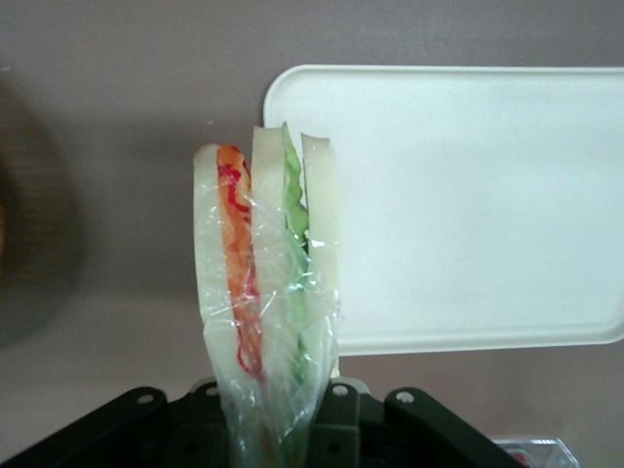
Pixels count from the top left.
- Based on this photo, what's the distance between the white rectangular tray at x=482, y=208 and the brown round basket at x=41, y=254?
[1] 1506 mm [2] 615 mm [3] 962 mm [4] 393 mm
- 4
